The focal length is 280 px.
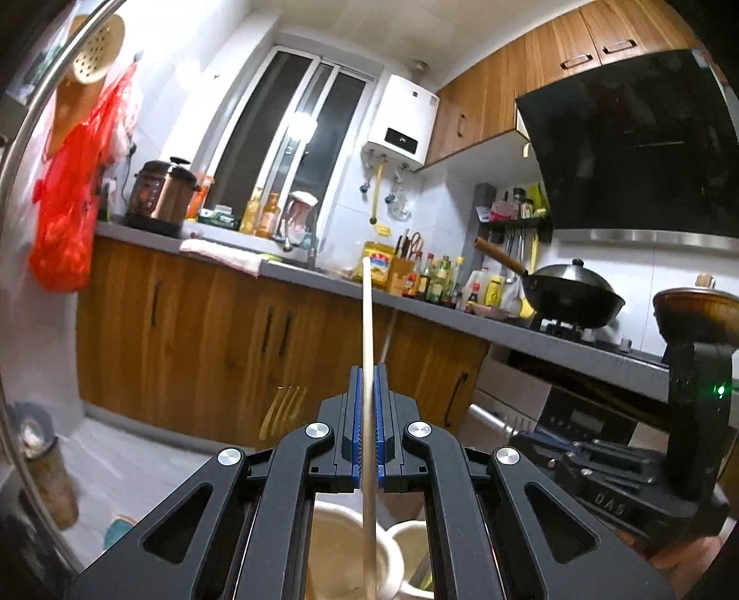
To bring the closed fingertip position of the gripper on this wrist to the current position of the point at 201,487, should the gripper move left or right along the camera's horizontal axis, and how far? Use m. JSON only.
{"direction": "left", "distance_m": 0.043}

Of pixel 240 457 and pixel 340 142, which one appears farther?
pixel 340 142

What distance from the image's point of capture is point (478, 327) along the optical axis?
0.611 m

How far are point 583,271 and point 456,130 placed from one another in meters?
0.997

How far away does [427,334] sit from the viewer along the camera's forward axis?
83.9cm

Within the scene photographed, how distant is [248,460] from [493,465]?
69 mm

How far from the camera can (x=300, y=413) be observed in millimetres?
976

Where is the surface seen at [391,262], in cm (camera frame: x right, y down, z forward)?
(10.7, -21.5, 141.1)

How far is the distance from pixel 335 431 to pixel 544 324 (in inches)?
33.97

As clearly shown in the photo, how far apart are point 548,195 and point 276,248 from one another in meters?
1.277

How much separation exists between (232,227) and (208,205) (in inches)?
9.47

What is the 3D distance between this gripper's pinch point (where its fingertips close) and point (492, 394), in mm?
527

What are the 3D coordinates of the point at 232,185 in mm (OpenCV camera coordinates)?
(-773, -671, 1364)

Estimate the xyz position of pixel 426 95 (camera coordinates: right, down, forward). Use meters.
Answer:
(0.342, -1.279, 1.370)

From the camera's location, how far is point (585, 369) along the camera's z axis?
1.152 feet

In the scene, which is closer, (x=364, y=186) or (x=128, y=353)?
(x=128, y=353)

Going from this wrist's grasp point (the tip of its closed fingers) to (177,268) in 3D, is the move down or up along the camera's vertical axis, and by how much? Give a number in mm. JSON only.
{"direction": "up", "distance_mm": 151}

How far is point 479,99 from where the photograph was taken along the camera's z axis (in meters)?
1.049

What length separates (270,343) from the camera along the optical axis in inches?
35.49

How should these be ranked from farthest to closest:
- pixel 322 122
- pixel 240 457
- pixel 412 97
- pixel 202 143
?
1. pixel 322 122
2. pixel 412 97
3. pixel 202 143
4. pixel 240 457

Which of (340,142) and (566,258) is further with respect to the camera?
(340,142)

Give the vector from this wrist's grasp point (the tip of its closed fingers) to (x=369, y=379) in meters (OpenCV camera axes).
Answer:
(0.000, -0.005, -0.017)

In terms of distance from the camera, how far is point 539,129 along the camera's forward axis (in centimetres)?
79.4

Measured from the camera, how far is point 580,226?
841 millimetres

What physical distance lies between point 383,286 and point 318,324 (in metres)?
0.551

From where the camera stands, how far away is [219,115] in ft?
3.667

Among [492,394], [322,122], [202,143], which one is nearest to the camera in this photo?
[492,394]
